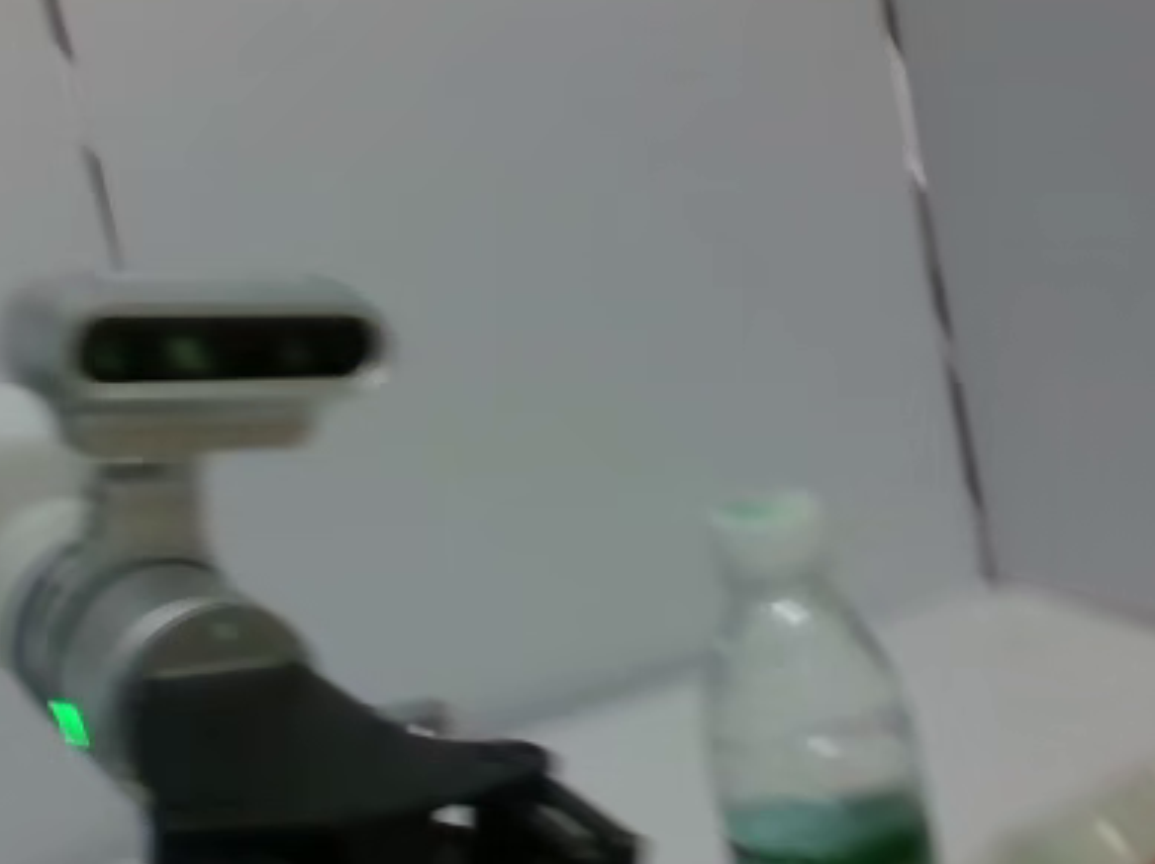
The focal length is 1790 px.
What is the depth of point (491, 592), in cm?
92.2
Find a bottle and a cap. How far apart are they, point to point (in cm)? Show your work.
Bottle: at (806, 711), depth ≈ 50.2 cm
Cap: at (767, 532), depth ≈ 49.7 cm
Offset across the image ≈ 5.1 cm
Depth offset = 50.2 - 49.7 = 0.5 cm
Straight-line distance = √(offset across the image² + depth offset²) = √(5.1² + 0.5²) = 5.1 cm
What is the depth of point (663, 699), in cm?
91.7
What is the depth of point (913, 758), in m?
0.513
